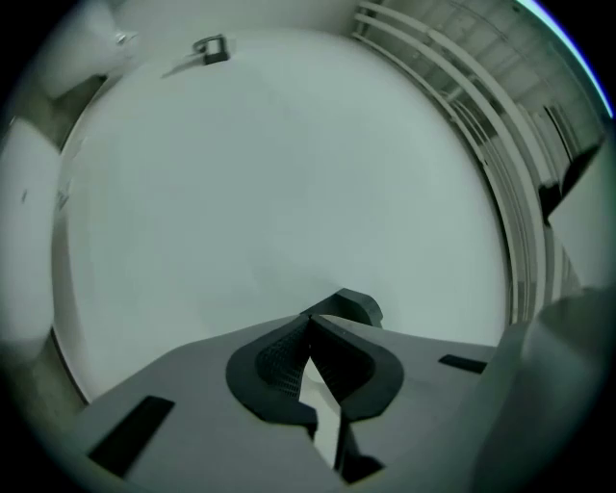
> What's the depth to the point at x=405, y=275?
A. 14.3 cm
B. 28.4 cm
B
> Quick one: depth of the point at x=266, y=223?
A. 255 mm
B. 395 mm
A
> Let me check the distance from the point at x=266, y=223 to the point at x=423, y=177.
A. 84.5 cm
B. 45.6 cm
B
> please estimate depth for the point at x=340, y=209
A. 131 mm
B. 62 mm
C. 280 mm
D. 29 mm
C
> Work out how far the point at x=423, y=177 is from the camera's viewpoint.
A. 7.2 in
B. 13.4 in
B
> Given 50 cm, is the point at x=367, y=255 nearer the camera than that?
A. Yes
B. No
A
